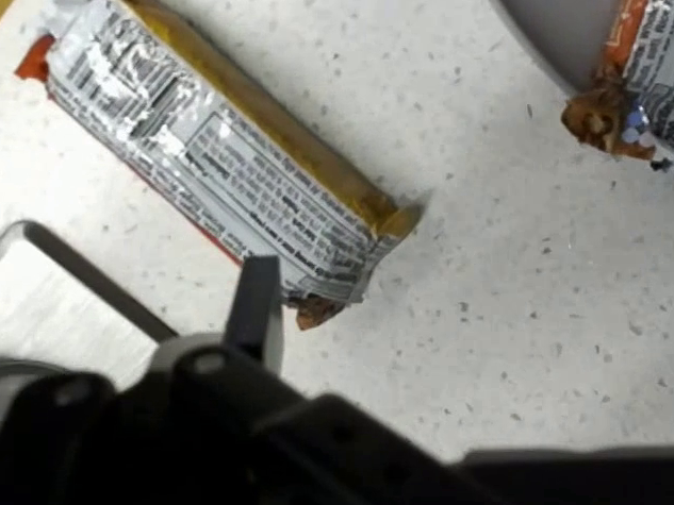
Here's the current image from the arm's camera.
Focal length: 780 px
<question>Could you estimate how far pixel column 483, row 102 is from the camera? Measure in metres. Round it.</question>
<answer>Pixel column 483, row 102 sits about 0.22 m away.</answer>
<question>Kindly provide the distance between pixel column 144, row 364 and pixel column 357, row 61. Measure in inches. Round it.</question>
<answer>About 5 in apart.</answer>
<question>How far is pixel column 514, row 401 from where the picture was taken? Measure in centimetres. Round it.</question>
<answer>That's 25 cm.</answer>
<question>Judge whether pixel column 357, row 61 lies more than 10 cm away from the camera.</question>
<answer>yep</answer>
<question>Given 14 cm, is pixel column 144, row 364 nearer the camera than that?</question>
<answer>nope</answer>
